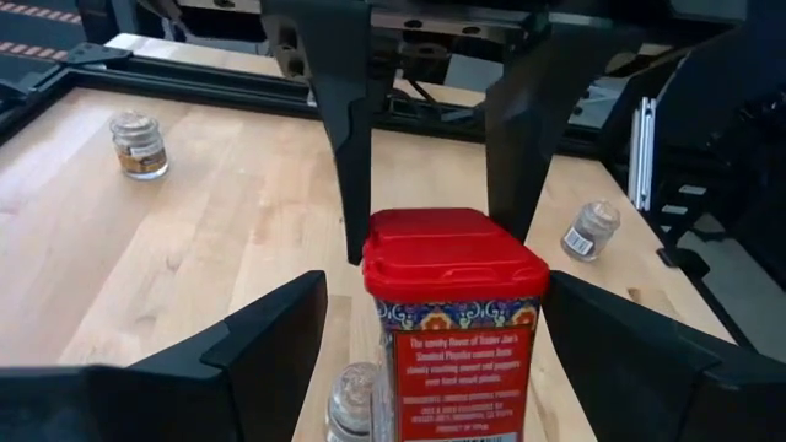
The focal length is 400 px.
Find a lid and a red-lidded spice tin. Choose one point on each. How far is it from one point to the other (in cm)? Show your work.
Lid: at (443, 257), depth ≈ 10.1 cm
Red-lidded spice tin: at (457, 281), depth ≈ 9.3 cm
Offset in the image plane ≈ 0.6 cm
Depth offset = 10.1 - 9.3 = 0.8 cm
Total distance = √(offset in the image plane² + depth offset²) = √(0.6² + 0.8²) = 1.0 cm
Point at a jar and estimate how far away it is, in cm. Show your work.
Location: (593, 227)
Opposite edges: (572, 257), (609, 203)
Apparent size = √((609 - 572)² + (257 - 203)²) = 65 px
Real size ≈ 6.6 cm
Distance from the camera = focal length × real size / apparent size = 400 × 6.6 / 65 = 40.6 cm
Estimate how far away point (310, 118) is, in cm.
52.6
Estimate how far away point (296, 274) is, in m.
0.34
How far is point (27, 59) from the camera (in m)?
2.01
